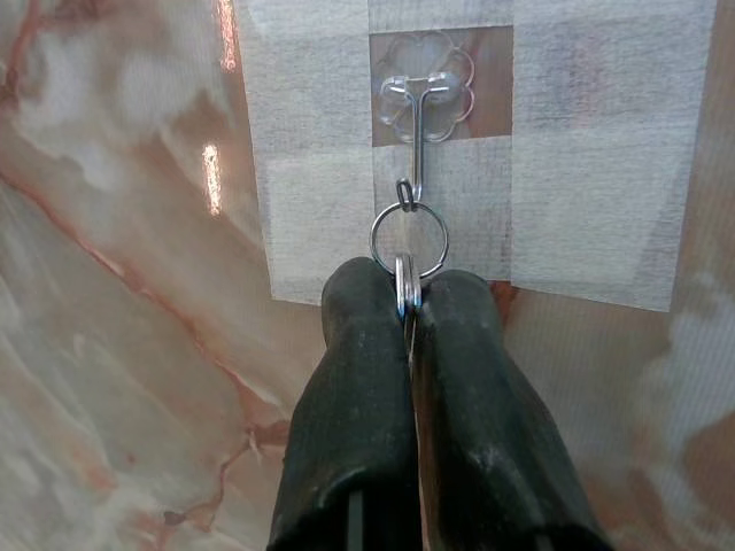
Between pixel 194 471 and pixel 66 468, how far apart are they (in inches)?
3.37

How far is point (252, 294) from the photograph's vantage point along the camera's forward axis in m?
0.142

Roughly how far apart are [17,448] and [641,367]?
0.281 metres

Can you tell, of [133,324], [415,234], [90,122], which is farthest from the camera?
[133,324]

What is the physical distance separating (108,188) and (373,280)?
0.097 metres

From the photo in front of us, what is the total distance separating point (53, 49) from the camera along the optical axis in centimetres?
13.4

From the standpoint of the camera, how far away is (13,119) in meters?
0.149

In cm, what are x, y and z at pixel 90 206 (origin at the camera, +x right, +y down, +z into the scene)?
(-9.3, -2.2, 15.2)

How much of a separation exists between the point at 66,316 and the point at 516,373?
0.178 metres

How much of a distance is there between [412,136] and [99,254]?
11.8 centimetres

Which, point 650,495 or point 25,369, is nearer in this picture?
point 650,495

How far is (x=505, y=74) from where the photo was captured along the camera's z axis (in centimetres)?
9.7

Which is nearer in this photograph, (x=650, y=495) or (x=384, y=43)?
(x=384, y=43)

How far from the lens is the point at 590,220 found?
0.335ft

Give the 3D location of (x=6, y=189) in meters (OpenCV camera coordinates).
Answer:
(-0.129, -0.029, 0.163)

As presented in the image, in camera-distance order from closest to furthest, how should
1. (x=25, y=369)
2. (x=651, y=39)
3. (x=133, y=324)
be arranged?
(x=651, y=39) < (x=133, y=324) < (x=25, y=369)

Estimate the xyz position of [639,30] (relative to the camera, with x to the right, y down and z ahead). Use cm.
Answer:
(5.0, -4.6, 8.7)

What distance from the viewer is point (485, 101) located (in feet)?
0.328

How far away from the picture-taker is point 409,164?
0.360 feet

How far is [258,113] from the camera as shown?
0.117m

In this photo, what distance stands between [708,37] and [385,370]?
84 mm

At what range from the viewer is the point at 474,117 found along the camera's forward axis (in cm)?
10.2

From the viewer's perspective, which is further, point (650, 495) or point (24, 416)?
point (24, 416)
